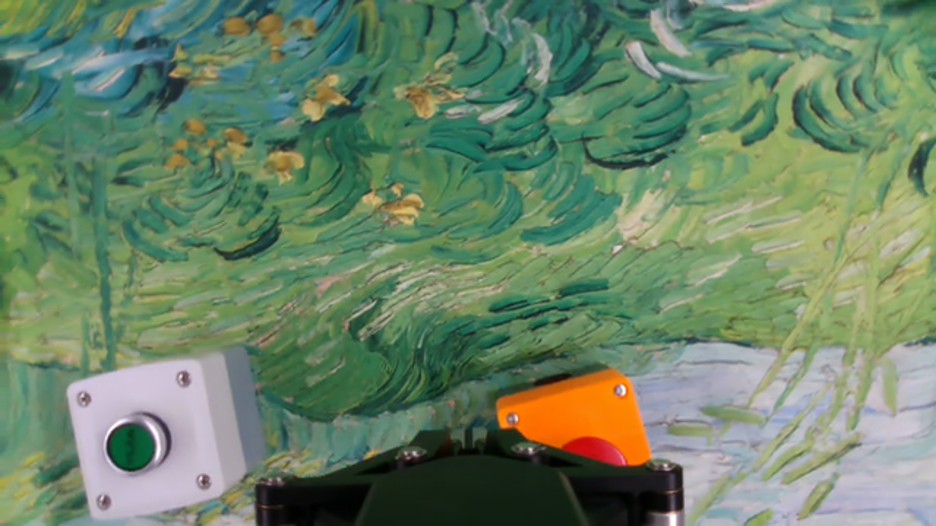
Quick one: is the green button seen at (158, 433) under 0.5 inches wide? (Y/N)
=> N
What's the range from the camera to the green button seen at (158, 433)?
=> About 12.9 inches.
